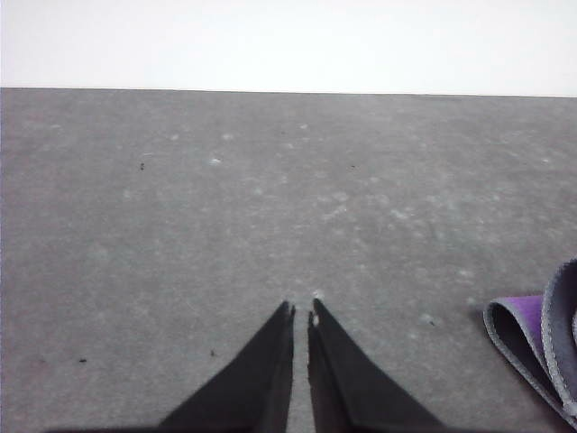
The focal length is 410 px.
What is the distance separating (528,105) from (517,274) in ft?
1.83

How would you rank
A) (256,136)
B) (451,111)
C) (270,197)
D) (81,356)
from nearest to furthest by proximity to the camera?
1. (81,356)
2. (270,197)
3. (256,136)
4. (451,111)

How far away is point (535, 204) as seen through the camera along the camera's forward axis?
0.44m

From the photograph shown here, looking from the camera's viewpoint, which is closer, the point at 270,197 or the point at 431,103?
the point at 270,197

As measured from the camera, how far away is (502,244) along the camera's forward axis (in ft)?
1.23

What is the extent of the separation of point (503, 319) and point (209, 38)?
1.919 ft

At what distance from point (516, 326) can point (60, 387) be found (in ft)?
0.92

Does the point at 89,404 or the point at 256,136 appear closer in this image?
the point at 89,404

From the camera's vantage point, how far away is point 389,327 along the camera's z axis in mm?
280

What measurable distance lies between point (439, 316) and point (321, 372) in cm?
22.5

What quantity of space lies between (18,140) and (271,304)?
0.39 m

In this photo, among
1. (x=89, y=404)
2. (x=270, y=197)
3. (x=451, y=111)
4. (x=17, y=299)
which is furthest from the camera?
(x=451, y=111)

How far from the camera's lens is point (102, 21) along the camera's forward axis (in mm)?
611

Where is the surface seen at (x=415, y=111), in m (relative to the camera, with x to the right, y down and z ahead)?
(0.192, -0.175, 0.687)

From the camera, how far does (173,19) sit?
0.63 m

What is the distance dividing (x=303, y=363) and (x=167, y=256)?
0.14m

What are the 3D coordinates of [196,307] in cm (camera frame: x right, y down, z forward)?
(-7.1, 6.2, 28.1)

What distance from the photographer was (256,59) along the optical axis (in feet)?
2.24

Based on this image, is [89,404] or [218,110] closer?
[89,404]

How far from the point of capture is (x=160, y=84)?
0.67m

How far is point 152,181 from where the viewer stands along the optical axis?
0.42 m

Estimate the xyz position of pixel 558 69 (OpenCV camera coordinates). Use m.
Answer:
(0.501, -0.285, 0.798)

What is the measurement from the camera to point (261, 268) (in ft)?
1.05
